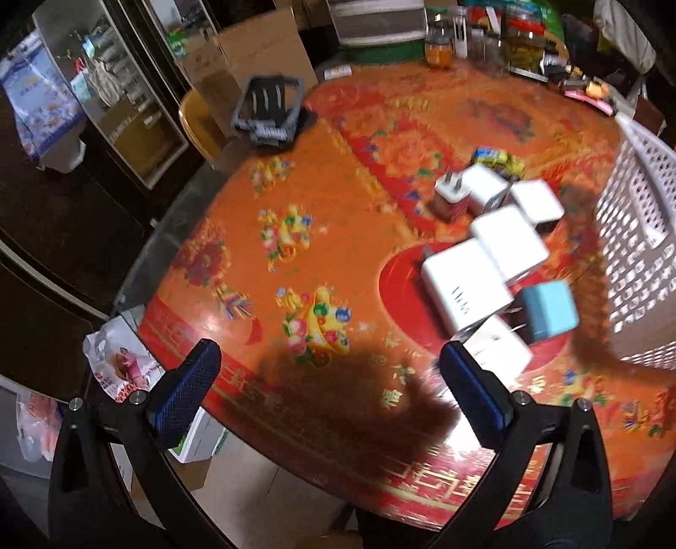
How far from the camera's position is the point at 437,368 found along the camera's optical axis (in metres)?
0.181

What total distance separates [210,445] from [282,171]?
1.013m

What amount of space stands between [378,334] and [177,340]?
8.73 inches

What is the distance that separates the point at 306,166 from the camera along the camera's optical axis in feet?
1.108

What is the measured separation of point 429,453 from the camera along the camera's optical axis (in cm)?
14.9

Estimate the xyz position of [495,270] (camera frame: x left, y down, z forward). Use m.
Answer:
(-0.120, 0.002, 0.163)

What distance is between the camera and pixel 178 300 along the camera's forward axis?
0.283 meters

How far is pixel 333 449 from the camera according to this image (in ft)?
0.551

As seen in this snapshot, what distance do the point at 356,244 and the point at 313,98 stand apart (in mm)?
390

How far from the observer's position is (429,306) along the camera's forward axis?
0.207m

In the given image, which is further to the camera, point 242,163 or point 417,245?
point 242,163

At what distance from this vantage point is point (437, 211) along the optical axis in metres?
0.251

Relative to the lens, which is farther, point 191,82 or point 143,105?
point 143,105

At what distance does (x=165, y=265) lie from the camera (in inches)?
12.66

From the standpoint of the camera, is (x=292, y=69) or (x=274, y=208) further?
(x=292, y=69)

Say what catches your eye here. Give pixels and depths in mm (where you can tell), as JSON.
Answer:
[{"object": "orange flowery tablecloth", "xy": [321, 211], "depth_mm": 289}, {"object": "white plastic basket", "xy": [634, 237]}, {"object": "little yellow toy car", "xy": [497, 159], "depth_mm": 227}]

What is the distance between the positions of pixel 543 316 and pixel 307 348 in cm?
19.2

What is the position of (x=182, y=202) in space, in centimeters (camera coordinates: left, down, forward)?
(25.5, -11.1, 38.9)
